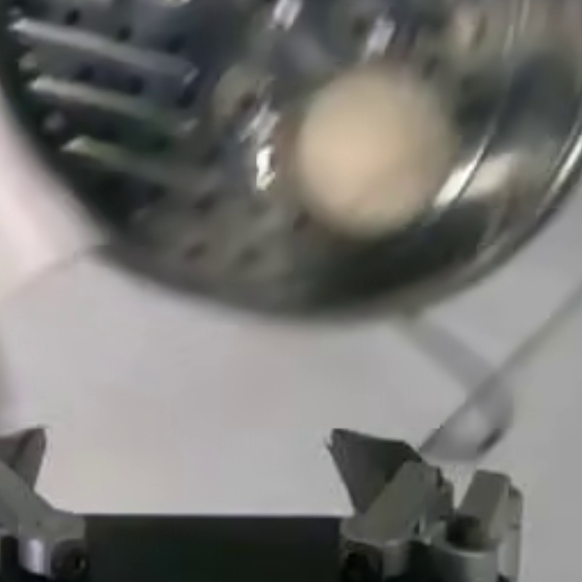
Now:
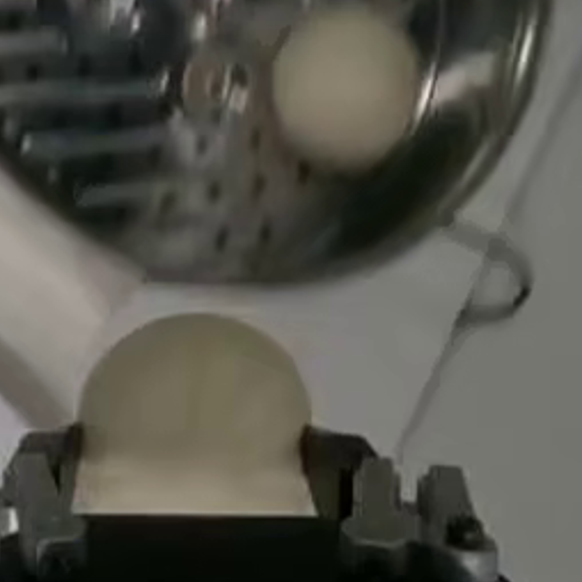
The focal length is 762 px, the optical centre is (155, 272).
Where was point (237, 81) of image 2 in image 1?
[267, 102]
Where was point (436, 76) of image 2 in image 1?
[466, 168]
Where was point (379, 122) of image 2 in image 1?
[392, 190]
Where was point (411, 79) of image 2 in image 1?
[439, 160]
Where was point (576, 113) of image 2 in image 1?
out of view
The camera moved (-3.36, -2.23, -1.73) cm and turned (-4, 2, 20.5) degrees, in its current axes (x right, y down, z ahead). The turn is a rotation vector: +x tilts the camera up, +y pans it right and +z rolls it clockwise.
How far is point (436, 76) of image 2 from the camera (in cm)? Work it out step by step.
Same point in image 1: (466, 168)
Lens distortion: small
Corrected for the turn = (466, 168) rotated by (4, -2, -20.5) degrees = (375, 17)
Disparity in x = 375 - 436 = -61 px
Pixels from centre = 375 - 155 = 220 px
Depth = (focal length * move right - pixels from centre * move ahead) / disparity = (762 * (-3.36) - 220 * (-1.73)) / (-61) = (-2560.32 - (-380.6)) / (-61) = -2179.72 / (-61) = 35.7 cm
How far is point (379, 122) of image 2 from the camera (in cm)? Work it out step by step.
Same point in image 1: (392, 190)
Lens distortion: small
Corrected for the turn = (392, 190) rotated by (4, -2, -20.5) degrees = (314, 64)
Disparity in x = 314 - 379 = -65 px
Pixels from centre = 314 - 155 = 159 px
Depth = (focal length * move right - pixels from centre * move ahead) / disparity = (762 * (-3.36) - 159 * (-1.73)) / (-65) = (-2560.32 - (-275.07)) / (-65) = -2285.25 / (-65) = 35.2 cm
